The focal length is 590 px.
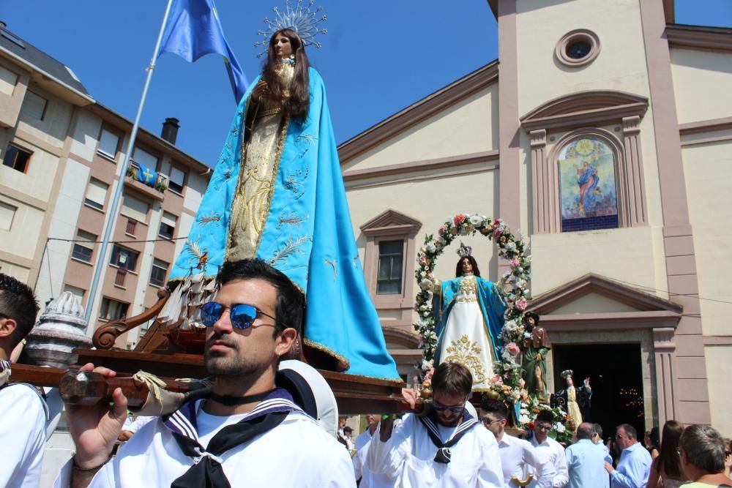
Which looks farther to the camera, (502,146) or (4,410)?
(502,146)

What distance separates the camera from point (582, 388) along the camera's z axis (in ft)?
40.5

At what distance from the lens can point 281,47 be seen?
4242 millimetres

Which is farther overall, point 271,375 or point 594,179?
point 594,179

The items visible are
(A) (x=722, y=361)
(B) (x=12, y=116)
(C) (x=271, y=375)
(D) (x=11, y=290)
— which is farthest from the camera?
(B) (x=12, y=116)

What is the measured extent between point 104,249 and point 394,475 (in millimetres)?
8723

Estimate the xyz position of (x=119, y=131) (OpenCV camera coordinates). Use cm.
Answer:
(-1021, -467, 2447)

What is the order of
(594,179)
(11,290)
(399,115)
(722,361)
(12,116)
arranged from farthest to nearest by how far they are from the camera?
(12,116) > (399,115) > (594,179) > (722,361) > (11,290)

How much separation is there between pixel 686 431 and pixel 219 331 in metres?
2.73

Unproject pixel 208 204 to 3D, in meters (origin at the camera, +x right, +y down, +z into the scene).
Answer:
(-1.09, -0.27, 4.07)

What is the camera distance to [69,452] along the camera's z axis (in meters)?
3.77

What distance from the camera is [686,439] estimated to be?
124 inches

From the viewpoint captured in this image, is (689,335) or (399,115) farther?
(399,115)

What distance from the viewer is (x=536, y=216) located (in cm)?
1402

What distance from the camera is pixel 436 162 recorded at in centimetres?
1580

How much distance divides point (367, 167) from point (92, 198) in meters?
12.4

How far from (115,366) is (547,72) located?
578 inches

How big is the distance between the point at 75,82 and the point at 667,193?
72.2 feet

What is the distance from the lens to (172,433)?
153 centimetres

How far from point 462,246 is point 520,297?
1.25m

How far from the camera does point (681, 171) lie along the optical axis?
13023 mm

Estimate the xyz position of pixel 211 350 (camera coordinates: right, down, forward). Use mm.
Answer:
(-439, 302, 1681)

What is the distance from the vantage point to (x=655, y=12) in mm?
14383
